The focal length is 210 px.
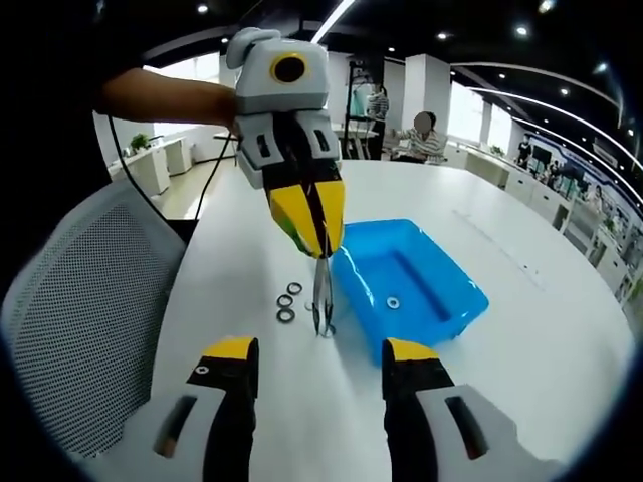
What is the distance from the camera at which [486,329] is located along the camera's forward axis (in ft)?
0.61

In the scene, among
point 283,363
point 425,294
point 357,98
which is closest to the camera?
point 283,363

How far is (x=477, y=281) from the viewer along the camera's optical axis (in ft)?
0.83

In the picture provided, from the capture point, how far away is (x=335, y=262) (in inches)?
10.31

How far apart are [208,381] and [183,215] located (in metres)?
2.39

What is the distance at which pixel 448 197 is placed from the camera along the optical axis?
1.730ft

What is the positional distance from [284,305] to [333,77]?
454.9 cm

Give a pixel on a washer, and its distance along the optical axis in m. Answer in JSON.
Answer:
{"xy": [329, 331], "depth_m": 0.196}

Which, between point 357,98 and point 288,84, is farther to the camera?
point 357,98

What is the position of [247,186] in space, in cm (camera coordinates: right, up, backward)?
(-19.7, 15.5, -51.4)

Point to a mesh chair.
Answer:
(90,321)

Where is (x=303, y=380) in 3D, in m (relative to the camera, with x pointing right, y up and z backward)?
(-0.017, -0.114, -0.154)

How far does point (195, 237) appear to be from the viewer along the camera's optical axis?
0.32 m

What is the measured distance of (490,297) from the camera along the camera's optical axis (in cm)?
22.6

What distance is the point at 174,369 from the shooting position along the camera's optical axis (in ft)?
0.46

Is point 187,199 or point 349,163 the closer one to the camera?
point 349,163

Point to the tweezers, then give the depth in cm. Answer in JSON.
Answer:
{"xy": [322, 291], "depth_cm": 15.1}

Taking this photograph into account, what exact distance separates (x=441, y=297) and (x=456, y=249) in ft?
0.48

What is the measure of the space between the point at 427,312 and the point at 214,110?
343 millimetres

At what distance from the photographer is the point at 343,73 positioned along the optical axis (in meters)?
3.20
